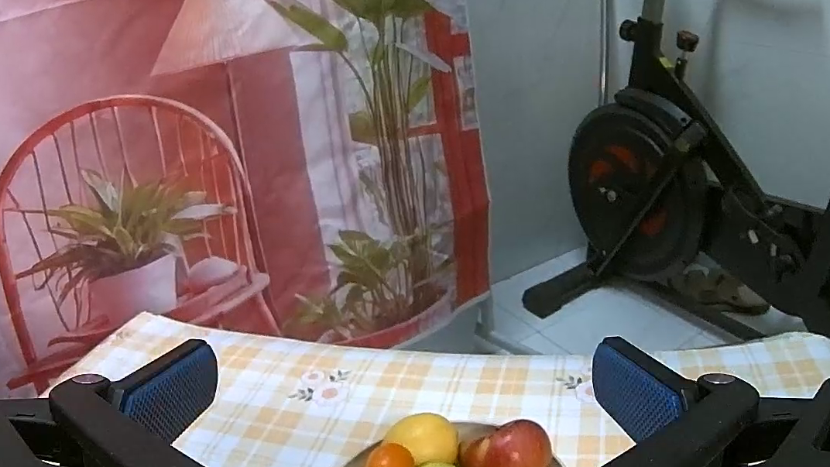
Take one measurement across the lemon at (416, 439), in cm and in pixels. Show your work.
True span ≈ 6.0 cm
Edges: (382, 442), (458, 437)
Span in pixels = sqrt((458 - 382)^2 + (442 - 437)^2) = 76 px
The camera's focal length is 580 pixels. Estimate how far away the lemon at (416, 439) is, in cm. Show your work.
Distance from the camera = focal length * true span / span in pixels = 580 * 6.0 / 76 = 45.8 cm
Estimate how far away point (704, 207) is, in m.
1.212
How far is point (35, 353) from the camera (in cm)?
70.6
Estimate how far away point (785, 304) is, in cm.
105.4
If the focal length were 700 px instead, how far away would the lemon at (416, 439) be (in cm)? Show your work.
Distance from the camera = focal length * true span / span in pixels = 700 * 6.0 / 76 = 55.3 cm
